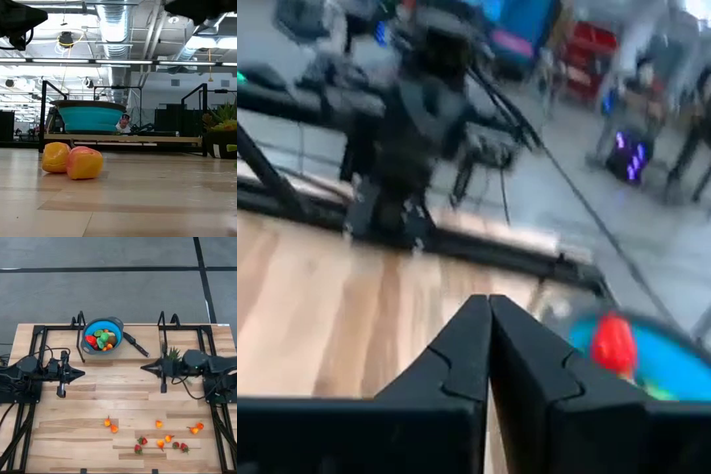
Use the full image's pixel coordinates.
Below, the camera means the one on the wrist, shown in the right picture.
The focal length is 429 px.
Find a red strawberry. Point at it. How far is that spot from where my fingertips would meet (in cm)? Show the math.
Where the fingertips would meet: pixel (490, 312), depth ≈ 10.9 cm
Red strawberry: pixel (614, 345), depth ≈ 41.4 cm
Forward = object depth - fingertip depth = 41.4 - 10.9 = 30.5 cm
Right of the fingertips ≈ 15.0 cm
Down from the fingertips ≈ 8.4 cm
Distance = √(forward² + right² + down²) = √(30.5² + 15.0² + 8.4²) = 35.0 cm
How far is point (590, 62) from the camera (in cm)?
447.9
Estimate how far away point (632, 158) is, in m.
4.49
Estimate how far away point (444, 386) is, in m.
0.06
